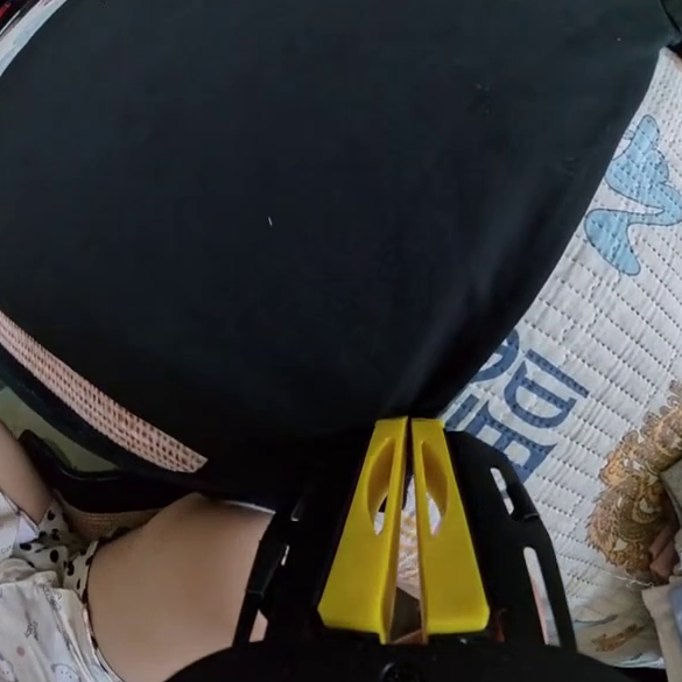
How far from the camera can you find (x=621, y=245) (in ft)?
0.60

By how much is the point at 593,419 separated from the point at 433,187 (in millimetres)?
199

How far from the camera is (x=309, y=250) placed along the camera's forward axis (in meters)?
0.21

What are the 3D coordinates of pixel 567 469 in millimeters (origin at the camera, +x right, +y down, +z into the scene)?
(172, 91, 195)

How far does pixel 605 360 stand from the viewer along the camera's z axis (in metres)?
0.19

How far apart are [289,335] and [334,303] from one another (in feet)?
0.11

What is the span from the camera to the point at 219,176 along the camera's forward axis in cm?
20.5

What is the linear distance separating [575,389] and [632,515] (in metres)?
0.16

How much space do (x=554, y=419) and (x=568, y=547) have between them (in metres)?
0.13

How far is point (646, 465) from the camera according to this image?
0.19 meters

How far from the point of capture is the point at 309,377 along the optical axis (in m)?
0.21

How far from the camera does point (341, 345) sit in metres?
0.21

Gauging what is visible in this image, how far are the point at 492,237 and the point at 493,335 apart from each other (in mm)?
64

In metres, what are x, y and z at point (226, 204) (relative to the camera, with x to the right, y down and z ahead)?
(-0.074, -0.088, 0.203)

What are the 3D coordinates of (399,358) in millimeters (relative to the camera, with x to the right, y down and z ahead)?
(36, 10, 203)

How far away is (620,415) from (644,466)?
0.226 feet

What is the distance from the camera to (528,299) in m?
0.19

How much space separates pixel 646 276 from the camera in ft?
0.59
